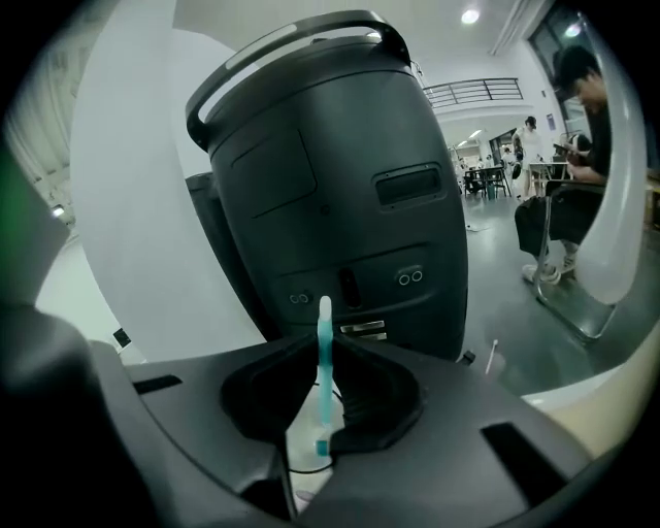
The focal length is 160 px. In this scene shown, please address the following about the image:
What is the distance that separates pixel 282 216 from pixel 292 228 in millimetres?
30

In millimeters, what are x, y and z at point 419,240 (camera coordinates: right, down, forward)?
(158, -32, 250)

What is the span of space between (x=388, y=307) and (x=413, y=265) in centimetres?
10.1

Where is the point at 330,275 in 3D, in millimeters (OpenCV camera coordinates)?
(4, 32, 299)

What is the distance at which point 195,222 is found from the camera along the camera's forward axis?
0.269 meters

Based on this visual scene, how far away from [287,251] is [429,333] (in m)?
0.380

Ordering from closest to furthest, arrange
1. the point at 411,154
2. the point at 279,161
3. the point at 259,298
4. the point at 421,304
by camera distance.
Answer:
the point at 411,154, the point at 279,161, the point at 421,304, the point at 259,298

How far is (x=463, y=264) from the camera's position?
0.898 feet

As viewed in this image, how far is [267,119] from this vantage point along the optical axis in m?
0.208

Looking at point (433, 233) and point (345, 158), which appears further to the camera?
point (433, 233)

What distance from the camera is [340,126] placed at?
20.2cm

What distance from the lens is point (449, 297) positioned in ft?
0.941

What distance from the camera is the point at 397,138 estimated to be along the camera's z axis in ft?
0.655

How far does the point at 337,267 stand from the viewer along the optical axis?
289 mm

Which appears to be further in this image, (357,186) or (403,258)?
(403,258)

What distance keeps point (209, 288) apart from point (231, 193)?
209mm

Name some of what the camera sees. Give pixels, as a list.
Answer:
- toothbrush (324, 388)

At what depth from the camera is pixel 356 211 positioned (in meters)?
0.247
